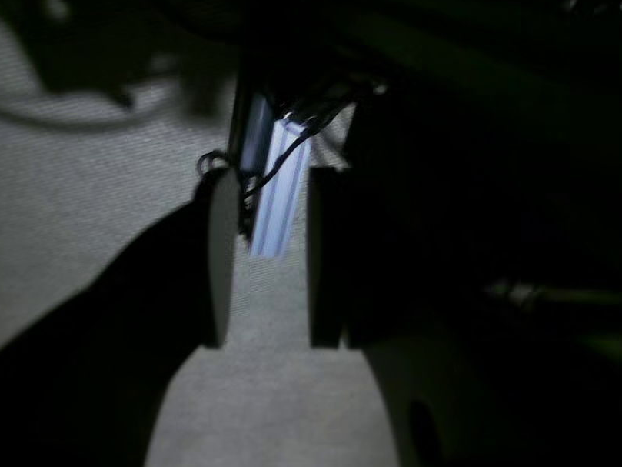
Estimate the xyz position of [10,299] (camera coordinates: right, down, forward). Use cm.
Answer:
(-53.9, 11.9, 71.0)

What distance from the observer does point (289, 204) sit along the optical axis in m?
0.616

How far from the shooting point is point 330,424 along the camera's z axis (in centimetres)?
102.8

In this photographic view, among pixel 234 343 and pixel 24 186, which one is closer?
pixel 24 186

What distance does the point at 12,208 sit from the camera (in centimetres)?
61.8

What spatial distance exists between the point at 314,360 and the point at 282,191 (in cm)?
44.7

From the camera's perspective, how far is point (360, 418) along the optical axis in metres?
1.035

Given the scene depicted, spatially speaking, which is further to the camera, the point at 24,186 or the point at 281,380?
the point at 281,380

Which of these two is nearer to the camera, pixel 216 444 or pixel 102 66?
pixel 102 66

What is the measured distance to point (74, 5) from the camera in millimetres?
490

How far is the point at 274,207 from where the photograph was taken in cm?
61.6

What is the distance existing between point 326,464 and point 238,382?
0.416 metres

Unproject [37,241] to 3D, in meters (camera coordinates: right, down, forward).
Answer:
(-0.452, 0.014, 0.657)

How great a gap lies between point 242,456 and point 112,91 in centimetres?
90.8

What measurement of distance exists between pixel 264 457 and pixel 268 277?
0.579 metres

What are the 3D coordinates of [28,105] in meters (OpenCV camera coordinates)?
(-0.388, -0.176, 0.542)

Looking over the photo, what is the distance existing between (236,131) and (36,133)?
0.936 feet

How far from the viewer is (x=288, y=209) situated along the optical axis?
62.1cm

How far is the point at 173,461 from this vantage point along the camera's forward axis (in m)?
1.015

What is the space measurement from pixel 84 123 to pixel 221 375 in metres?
0.567

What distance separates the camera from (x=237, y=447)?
102.2 cm
